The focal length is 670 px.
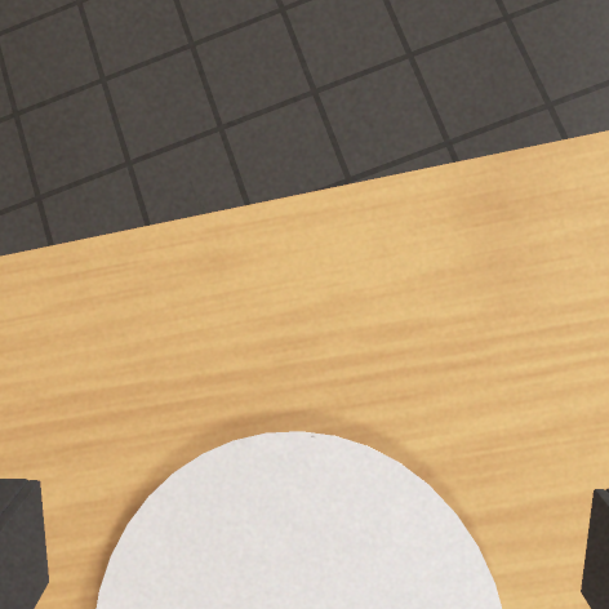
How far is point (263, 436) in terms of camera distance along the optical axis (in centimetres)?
17.7

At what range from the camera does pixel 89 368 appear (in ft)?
0.62

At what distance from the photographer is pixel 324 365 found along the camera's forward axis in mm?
183

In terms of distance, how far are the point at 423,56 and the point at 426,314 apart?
77 millimetres

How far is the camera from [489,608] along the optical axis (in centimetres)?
16.4

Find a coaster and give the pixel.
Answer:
(297, 563)

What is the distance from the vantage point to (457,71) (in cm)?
19.5

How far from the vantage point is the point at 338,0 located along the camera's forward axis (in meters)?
0.20

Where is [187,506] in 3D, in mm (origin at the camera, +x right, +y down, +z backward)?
(-31, 53, -176)

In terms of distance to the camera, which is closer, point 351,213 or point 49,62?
point 351,213

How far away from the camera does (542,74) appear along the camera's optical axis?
19.2cm

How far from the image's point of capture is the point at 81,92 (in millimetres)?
207

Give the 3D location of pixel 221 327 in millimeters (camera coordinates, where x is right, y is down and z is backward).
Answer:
(-24, 6, -188)

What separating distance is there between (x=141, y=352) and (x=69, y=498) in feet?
0.15

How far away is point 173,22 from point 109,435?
128 millimetres

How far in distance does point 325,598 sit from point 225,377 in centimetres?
6.2
